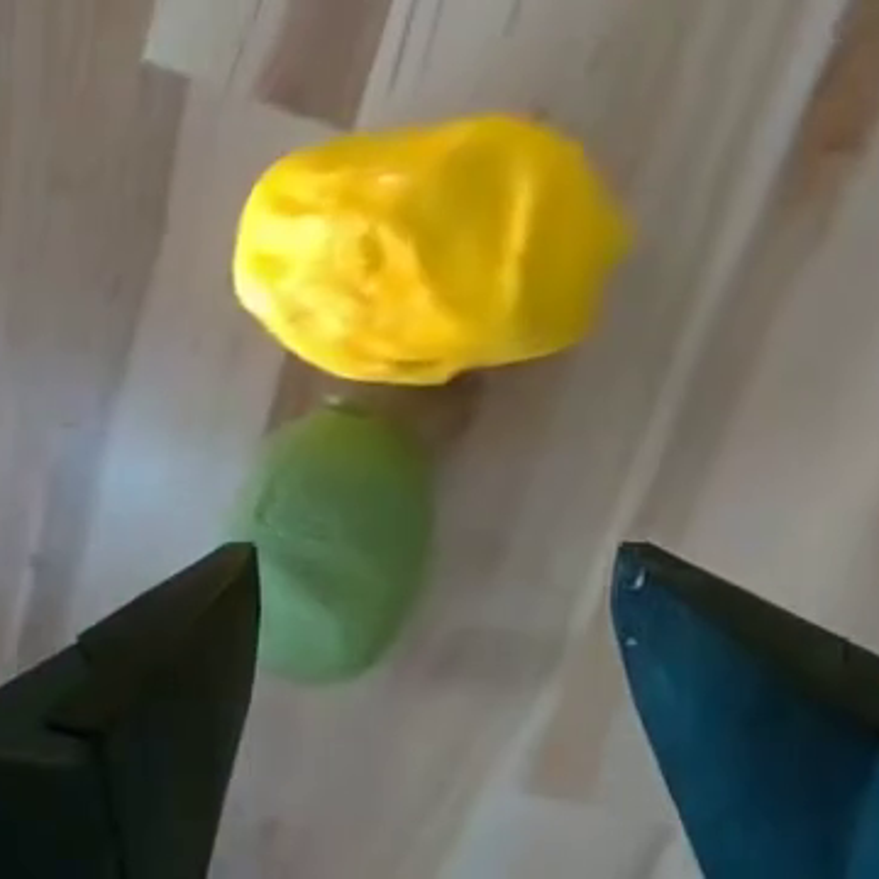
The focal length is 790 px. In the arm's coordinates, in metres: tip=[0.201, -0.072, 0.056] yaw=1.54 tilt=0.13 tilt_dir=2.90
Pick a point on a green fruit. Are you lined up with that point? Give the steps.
Green fruit: at (335, 570)
Going straight down, the gripper lands at: (418, 482)
Gap right in the image ≈ -0.016 m
Gap up in the image ≈ -0.011 m
Image right, in the arm's axes = (cos(yaw), sin(yaw)) = (cos(1.54), sin(1.54)) = (0.031, 1.000)
Image up, in the arm's axes = (-sin(yaw), cos(yaw)) = (-1.000, 0.031)
Move = gap right · image right + gap up · image up = -0.016 · (0.031, 1.000) + (-0.011) · (-1.000, 0.031) = (0.011, -0.016) m
New position = tip + move = (0.201, -0.072) + (0.011, -0.016) = (0.212, -0.088) m
Length of the move = √(0.011² + (-0.016)²) = 0.019 m
Lined up (within 0.02 m)? 0.019 < 0.02, so yes
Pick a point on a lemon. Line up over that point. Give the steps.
Lemon: at (426, 250)
Going straight down, the gripper lands at: (418, 482)
Gap right in the image ≈ -0.001 m
Gap up in the image ≈ 0.045 m
Image right, in the arm's axes = (cos(yaw), sin(yaw)) = (cos(1.54), sin(1.54)) = (0.031, 1.000)
Image up, in the arm's axes = (-sin(yaw), cos(yaw)) = (-1.000, 0.031)
Move = gap right · image right + gap up · image up = -0.001 · (0.031, 1.000) + 0.045 · (-1.000, 0.031) = (-0.045, 0.000) m
New position = tip + move = (0.201, -0.072) + (-0.045, 0.000) = (0.156, -0.072) m
Length of the move = √((-0.045)² + 0.000²) = 0.045 m
Already lined up (within 0.02 m)? 0.045 ≥ 0.02, so no
